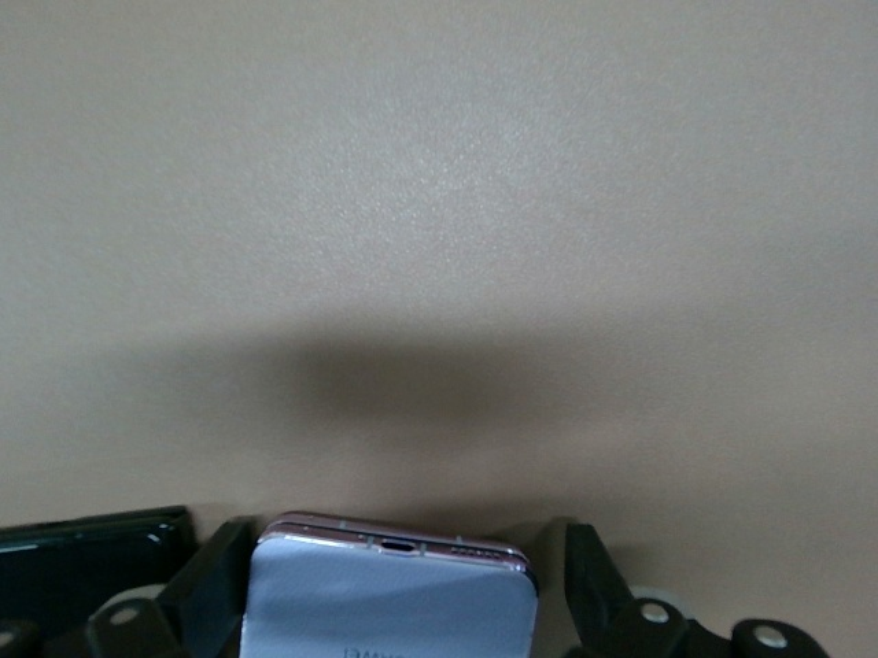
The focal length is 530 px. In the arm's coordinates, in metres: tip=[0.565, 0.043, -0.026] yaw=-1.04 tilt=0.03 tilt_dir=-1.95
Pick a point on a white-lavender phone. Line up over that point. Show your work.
White-lavender phone: at (388, 601)
Going straight down, the gripper lands at: (409, 535)
Offset right in the picture: about -0.004 m
Offset up in the picture: about -0.001 m
Picture right, in the arm's axes = (cos(yaw), sin(yaw)) = (cos(-1.04), sin(-1.04)) = (0.506, -0.862)
Picture up, in the arm's axes = (-sin(yaw), cos(yaw)) = (0.862, 0.506)
Move = offset right * picture right + offset up * picture up = -0.004 * (0.506, -0.862) + (-0.001) * (0.862, 0.506) = (-0.003, 0.003) m
New position = tip + move = (0.565, 0.043) + (-0.003, 0.003) = (0.562, 0.046) m
Distance to move = sqrt((-0.003)^2 + 0.003^2) = 0.004 m
Lined up to begin with (within 0.02 m)? 0.004 < 0.02, so yes
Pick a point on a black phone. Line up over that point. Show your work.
Black phone: at (85, 569)
Going straight down, the gripper lands at: (409, 535)
Offset right in the picture: about -0.084 m
Offset up in the picture: about 0.005 m (as if seen from straight overhead; perspective puts the point's pixel below the landing spot)
Picture right, in the arm's axes = (cos(yaw), sin(yaw)) = (cos(-1.04), sin(-1.04)) = (0.506, -0.862)
Picture up, in the arm's axes = (-sin(yaw), cos(yaw)) = (0.862, 0.506)
Move = offset right * picture right + offset up * picture up = -0.084 * (0.506, -0.862) + 0.005 * (0.862, 0.506) = (-0.038, 0.075) m
New position = tip + move = (0.565, 0.043) + (-0.038, 0.075) = (0.527, 0.118) m
Distance to move = sqrt((-0.038)^2 + 0.075^2) = 0.084 m
Lined up to begin with (within 0.02 m)? 0.084 >= 0.02, so no
